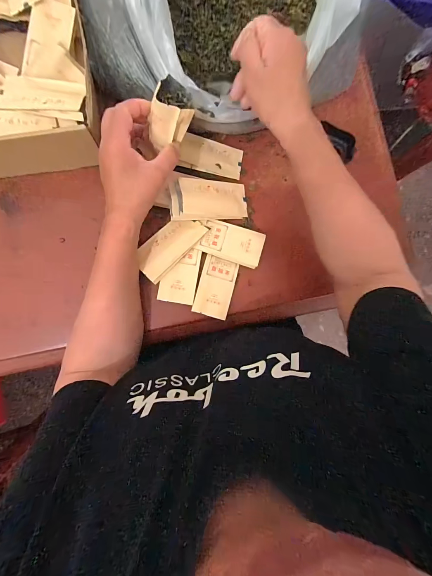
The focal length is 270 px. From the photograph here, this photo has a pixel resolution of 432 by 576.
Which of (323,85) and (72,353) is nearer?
(72,353)

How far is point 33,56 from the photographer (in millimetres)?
358

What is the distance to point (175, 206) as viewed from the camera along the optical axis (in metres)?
0.365

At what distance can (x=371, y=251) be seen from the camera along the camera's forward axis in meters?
0.310

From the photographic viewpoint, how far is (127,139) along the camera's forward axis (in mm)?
298

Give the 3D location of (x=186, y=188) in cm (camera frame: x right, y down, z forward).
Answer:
(-3.9, -13.4, 35.9)

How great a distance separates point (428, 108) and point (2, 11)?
744mm

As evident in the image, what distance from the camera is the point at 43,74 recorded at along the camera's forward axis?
35.8 cm

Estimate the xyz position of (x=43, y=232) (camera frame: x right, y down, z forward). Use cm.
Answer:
(-25.9, -8.3, 40.0)

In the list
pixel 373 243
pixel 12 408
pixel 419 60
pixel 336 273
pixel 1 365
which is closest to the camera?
pixel 373 243

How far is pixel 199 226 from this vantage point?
393 millimetres

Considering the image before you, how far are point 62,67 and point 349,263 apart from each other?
46.4cm

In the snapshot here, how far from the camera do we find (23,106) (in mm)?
333

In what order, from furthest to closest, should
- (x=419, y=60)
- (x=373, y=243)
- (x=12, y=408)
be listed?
(x=419, y=60) > (x=12, y=408) > (x=373, y=243)

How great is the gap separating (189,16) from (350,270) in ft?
1.298

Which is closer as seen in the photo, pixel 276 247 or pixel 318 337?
pixel 276 247

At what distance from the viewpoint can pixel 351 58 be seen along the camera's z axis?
15.53 inches

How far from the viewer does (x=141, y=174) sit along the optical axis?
0.998ft

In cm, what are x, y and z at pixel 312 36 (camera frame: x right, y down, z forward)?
(11.9, -31.2, 33.1)

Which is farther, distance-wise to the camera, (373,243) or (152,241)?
(152,241)

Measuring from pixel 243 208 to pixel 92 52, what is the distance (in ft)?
0.926

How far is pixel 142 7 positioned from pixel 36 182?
10.37 inches

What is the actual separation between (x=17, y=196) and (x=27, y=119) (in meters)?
0.114
